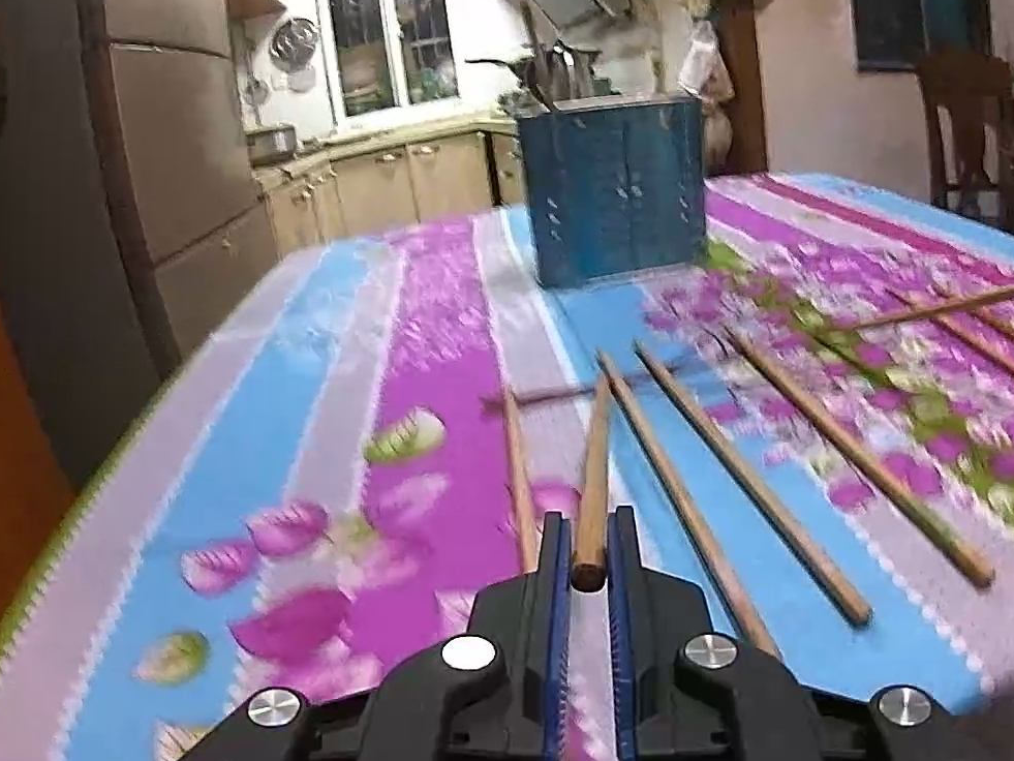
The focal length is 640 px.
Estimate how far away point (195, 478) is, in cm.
30.4
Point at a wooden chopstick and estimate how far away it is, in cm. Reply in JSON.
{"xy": [806, 550], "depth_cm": 21.0}
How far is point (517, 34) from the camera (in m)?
3.29
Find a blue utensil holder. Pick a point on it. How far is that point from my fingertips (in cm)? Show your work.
Where the fingertips would meet: pixel (583, 526), depth ≈ 13.1 cm
Blue utensil holder: pixel (612, 172), depth ≈ 47.2 cm
Forward = object depth - fingertip depth = 47.2 - 13.1 = 34.1 cm
Right of the fingertips ≈ 2.2 cm
Down from the fingertips ≈ -17.9 cm
Distance = sqrt(forward^2 + right^2 + down^2) = sqrt(34.1^2 + 2.2^2 + (-17.9)^2) = 38.6 cm
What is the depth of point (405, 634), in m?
0.20
